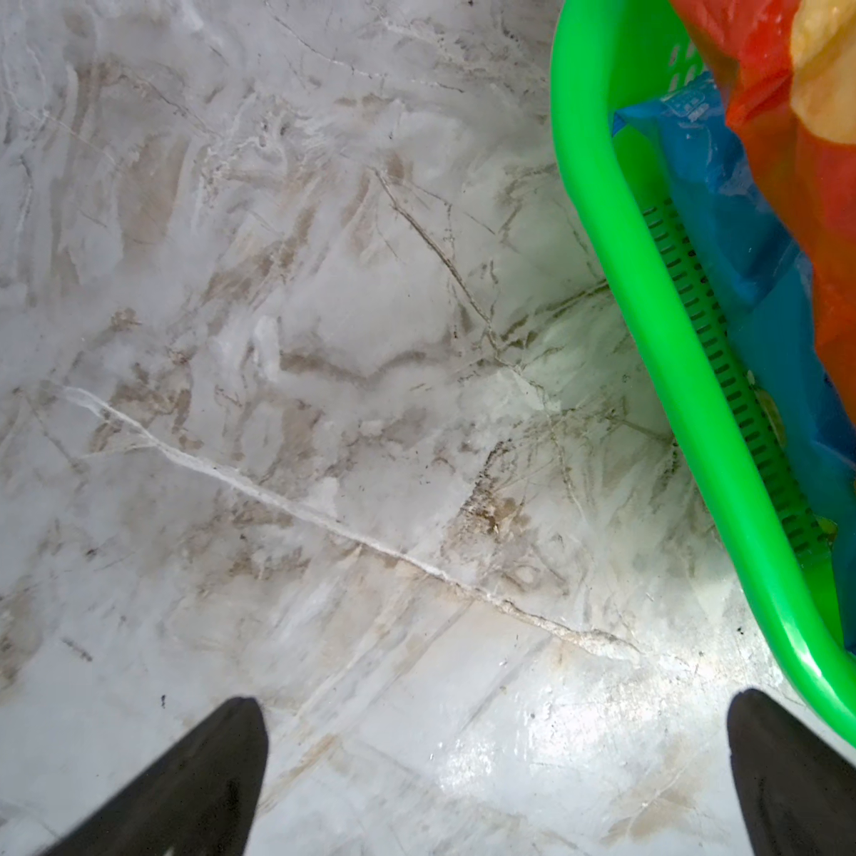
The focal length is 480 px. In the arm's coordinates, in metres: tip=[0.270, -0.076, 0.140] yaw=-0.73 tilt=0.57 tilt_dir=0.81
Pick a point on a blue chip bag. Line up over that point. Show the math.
Blue chip bag: pixel (757, 269)
Going straight down, the gripper lands at: (490, 584)
Gap right in the picture ≈ 0.089 m
Gap up in the picture ≈ 0.109 m
Picture right, in the arm's axes = (cos(yaw), sin(yaw)) = (cos(-0.73), sin(-0.73)) = (0.745, -0.667)
Picture up, in the arm's axes = (-sin(yaw), cos(yaw)) = (0.667, 0.745)
Move = gap right × picture right + gap up × picture up = 0.089 × (0.745, -0.667) + 0.109 × (0.667, 0.745) = (0.139, 0.022) m
Goal = tip + move = (0.270, -0.076) + (0.139, 0.022) = (0.409, -0.054) m
Distance to move = √(0.139² + 0.022²) = 0.141 m
Lined up before the move (within 0.02 m)? 0.141 ≥ 0.02, so no
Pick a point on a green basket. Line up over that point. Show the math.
Green basket: pixel (624, 55)
Going straight down, the gripper lands at: (490, 584)
Gap right in the picture ≈ 0.043 m
Gap up in the picture ≈ 0.171 m
Picture right, in the arm's axes = (cos(yaw), sin(yaw)) = (cos(-0.73), sin(-0.73)) = (0.745, -0.667)
Picture up, in the arm's axes = (-sin(yaw), cos(yaw)) = (0.667, 0.745)
Move = gap right × picture right + gap up × picture up = 0.043 × (0.745, -0.667) + 0.171 × (0.667, 0.745) = (0.146, 0.099) m
Goal = tip + move = (0.270, -0.076) + (0.146, 0.099) = (0.416, 0.023) m
Distance to move = √(0.146² + 0.099²) = 0.176 m
Lined up before the move (within 0.02 m)? 0.176 ≥ 0.02, so no
